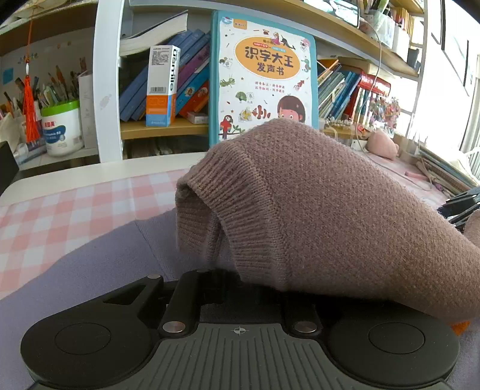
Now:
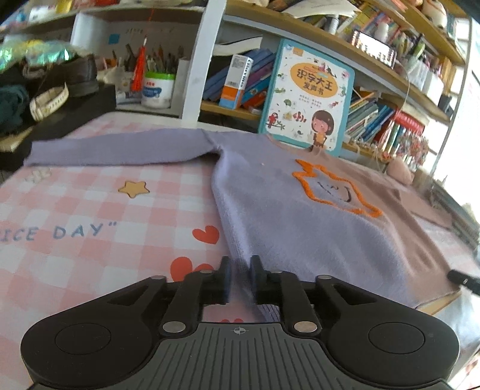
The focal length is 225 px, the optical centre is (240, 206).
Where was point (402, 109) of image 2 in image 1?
[369, 72]
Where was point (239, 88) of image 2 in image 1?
[169, 94]
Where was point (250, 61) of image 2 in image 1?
[177, 50]
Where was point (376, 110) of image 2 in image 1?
[343, 79]
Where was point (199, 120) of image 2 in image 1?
[126, 156]
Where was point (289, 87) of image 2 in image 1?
[239, 75]
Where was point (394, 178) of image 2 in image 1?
[378, 155]
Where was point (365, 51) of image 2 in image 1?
[325, 11]
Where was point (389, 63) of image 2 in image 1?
[354, 22]
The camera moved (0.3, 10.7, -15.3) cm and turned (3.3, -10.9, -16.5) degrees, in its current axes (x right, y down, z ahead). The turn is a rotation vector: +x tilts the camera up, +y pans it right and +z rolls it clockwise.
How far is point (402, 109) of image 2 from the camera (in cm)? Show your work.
Same point in image 1: (369, 72)
Lens distortion: too large to triangulate
Depth by eye ≈ 60.2 cm
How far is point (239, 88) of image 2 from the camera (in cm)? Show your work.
Same point in image 1: (169, 94)
Lens distortion: too large to triangulate
Depth by eye ≈ 50.2 cm
